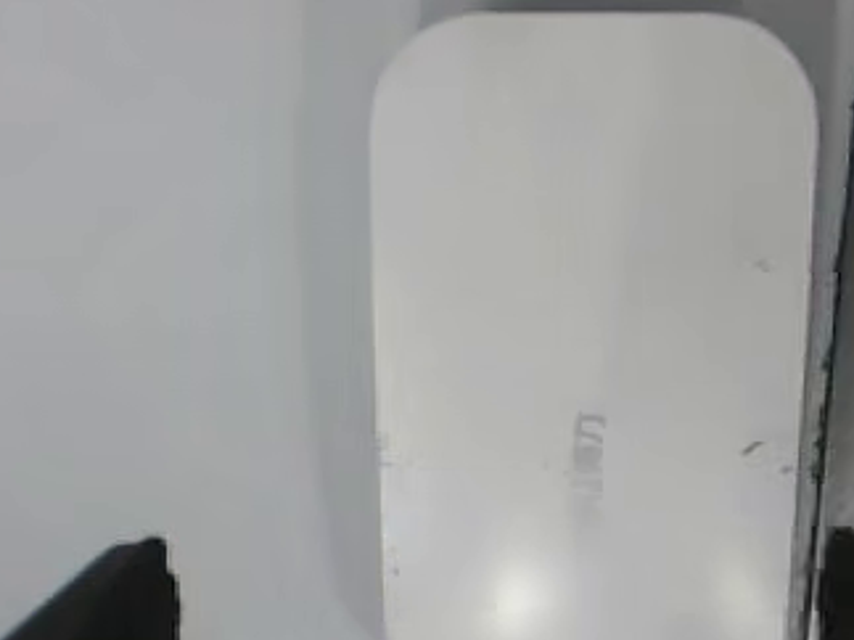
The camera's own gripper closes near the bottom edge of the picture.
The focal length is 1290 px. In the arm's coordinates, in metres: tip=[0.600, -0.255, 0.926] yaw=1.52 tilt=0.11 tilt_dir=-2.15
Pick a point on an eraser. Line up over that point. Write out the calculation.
Eraser: pixel (596, 413)
Going straight down, the gripper lands at: (530, 347)
Error right in the picture ≈ 0.010 m
Error up in the picture ≈ -0.009 m
Picture right, in the arm's axes = (cos(yaw), sin(yaw)) = (cos(1.52), sin(1.52)) = (0.051, 0.999)
Picture up, in the arm's axes = (-sin(yaw), cos(yaw)) = (-0.999, 0.051)
Move = error right × picture right + error up × picture up = 0.010 × (0.051, 0.999) + (-0.009) × (-0.999, 0.051) = (0.010, 0.010) m
Goal = tip + move = (0.600, -0.255) + (0.010, 0.010) = (0.610, -0.245) m
Distance to move = √(0.010² + 0.010²) = 0.014 m
Lined up to begin with (within 0.02 m)? 0.014 < 0.02, so yes
